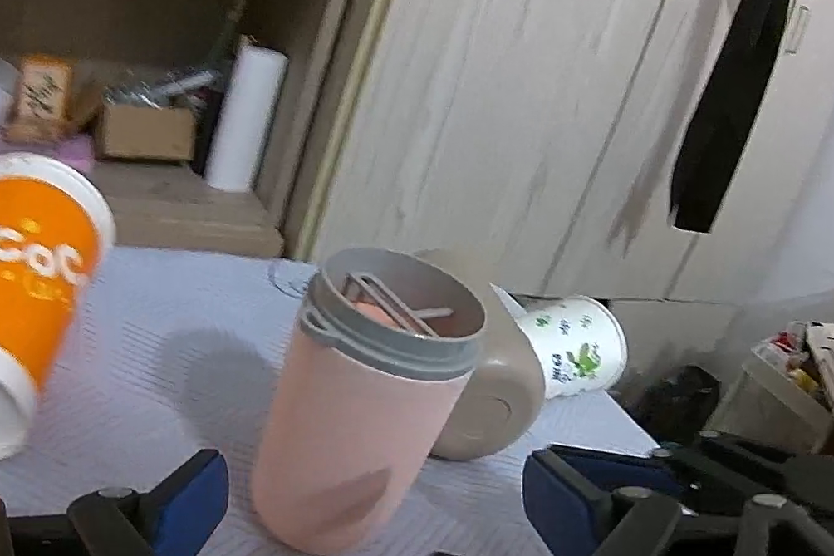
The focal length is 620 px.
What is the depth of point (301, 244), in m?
0.72
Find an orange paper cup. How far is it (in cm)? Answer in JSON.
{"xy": [26, 239], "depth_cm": 23.9}
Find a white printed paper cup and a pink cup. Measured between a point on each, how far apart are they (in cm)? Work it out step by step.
White printed paper cup: pixel (576, 337), depth ≈ 37.6 cm
Pink cup: pixel (372, 378), depth ≈ 18.6 cm
Gap across the image ≈ 12.9 cm
Depth gap = 37.6 - 18.6 = 19.0 cm
Distance = √(gap across the image² + depth gap²) = √(12.9² + 19.0²) = 23.0 cm
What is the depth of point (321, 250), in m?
0.72
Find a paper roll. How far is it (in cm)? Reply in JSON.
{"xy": [257, 75], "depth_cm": 69.2}
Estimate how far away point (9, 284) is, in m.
0.22
